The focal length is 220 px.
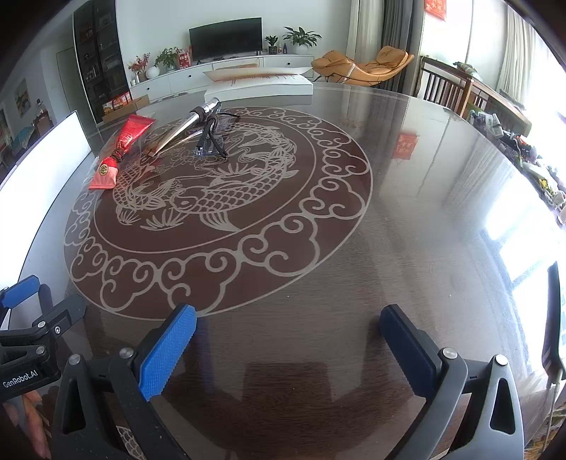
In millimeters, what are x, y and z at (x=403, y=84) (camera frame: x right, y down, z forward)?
(1308, -1762, 1670)

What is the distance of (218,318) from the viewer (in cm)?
11.3

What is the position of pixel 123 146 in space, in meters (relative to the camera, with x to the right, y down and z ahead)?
(-0.202, -0.120, 0.195)

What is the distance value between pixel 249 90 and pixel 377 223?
344 mm

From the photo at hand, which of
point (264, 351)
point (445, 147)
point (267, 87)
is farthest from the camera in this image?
point (267, 87)

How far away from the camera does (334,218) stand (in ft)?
0.508

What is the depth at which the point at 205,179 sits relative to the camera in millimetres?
184

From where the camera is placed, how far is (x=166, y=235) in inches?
5.77

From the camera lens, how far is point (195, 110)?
0.252m

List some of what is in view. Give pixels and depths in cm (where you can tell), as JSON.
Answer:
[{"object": "glasses", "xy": [211, 140]}, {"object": "tube", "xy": [188, 123], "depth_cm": 24.5}]

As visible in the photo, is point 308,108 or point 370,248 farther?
point 308,108

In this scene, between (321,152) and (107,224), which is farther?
(321,152)

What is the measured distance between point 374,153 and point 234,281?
19.8 cm

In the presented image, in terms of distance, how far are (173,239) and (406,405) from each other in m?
0.184

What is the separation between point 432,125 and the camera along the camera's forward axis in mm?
304

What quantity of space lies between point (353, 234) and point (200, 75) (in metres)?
2.906

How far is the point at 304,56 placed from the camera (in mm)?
1887

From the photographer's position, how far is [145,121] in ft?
0.715
